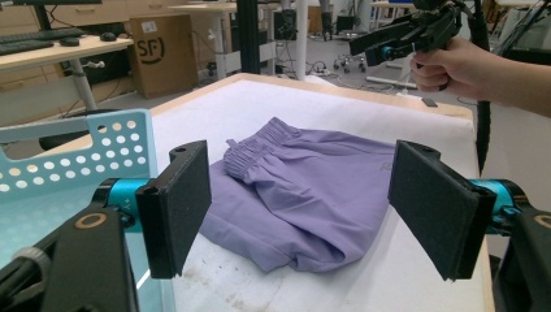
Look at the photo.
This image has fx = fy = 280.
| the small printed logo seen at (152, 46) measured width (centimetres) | 19.9 |
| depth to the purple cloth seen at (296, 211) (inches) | 10.4 |
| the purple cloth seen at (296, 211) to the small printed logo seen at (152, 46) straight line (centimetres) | 250.6 |
